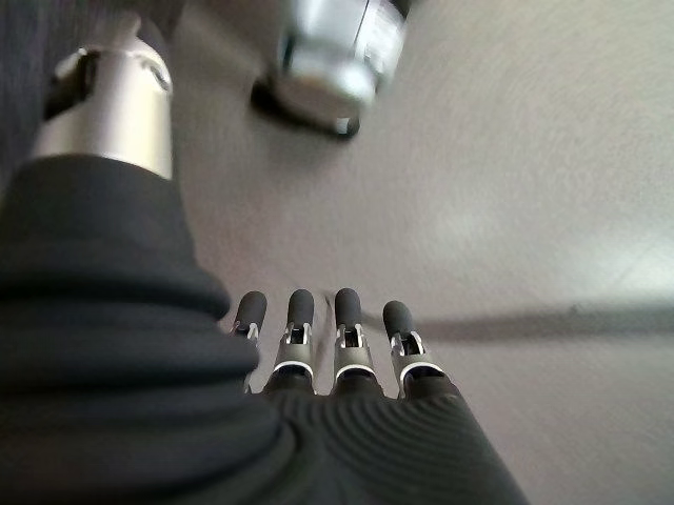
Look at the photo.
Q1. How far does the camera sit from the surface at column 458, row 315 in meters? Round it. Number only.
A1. 0.60

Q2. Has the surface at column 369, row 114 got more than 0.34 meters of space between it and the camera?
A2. yes

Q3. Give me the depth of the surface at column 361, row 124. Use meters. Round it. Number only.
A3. 0.52

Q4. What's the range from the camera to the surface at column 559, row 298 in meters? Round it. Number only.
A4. 0.61

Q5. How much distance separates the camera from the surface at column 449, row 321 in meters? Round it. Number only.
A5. 0.60

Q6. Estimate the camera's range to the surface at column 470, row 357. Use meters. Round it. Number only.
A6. 0.61

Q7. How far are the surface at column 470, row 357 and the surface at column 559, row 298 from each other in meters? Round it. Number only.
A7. 0.19

